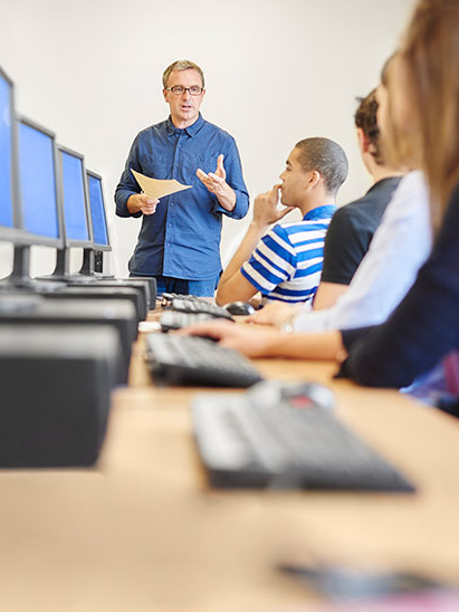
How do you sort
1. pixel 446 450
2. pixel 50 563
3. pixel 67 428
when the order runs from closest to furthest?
1. pixel 50 563
2. pixel 67 428
3. pixel 446 450

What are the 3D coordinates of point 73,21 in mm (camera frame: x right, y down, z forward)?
(-968, -1758, 4841)

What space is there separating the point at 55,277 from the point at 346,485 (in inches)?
58.6

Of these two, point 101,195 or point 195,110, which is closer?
point 101,195

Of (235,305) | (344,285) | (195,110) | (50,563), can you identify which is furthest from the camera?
(195,110)

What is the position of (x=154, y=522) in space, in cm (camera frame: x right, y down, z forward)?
(-5, 15, 54)

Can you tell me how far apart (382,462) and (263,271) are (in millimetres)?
1725

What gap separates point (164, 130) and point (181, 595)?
10.9 ft

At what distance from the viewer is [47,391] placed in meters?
0.60

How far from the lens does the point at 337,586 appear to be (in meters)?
0.42

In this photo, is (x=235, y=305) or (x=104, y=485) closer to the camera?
(x=104, y=485)

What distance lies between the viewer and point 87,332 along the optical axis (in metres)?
0.78

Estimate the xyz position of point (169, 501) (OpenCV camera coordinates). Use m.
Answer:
(-0.04, 0.14, 0.58)

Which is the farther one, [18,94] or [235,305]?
[18,94]

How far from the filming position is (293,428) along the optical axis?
664 mm

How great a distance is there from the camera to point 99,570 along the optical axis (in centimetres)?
46

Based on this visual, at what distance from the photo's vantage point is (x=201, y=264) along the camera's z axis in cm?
343

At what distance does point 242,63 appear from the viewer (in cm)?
495

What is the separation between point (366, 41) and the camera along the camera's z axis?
496cm

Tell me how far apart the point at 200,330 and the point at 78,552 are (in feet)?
2.68

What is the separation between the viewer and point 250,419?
0.69m

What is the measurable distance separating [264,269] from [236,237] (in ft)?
8.87

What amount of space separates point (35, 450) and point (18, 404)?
4cm
